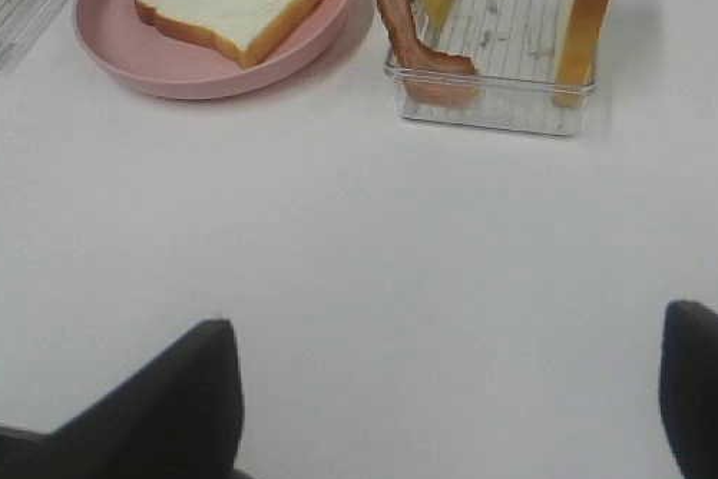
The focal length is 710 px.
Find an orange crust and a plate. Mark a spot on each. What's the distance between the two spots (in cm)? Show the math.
Orange crust: pixel (298, 9), depth ≈ 53.7 cm
Plate: pixel (155, 63), depth ≈ 51.8 cm
Difference across the image ≈ 10.8 cm
Depth difference = 53.7 - 51.8 = 1.9 cm
Total distance = √(difference across the image² + depth difference²) = √(10.8² + 1.9²) = 11.0 cm
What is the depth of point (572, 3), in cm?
43.2
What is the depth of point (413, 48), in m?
0.46
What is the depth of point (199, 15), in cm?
52.0
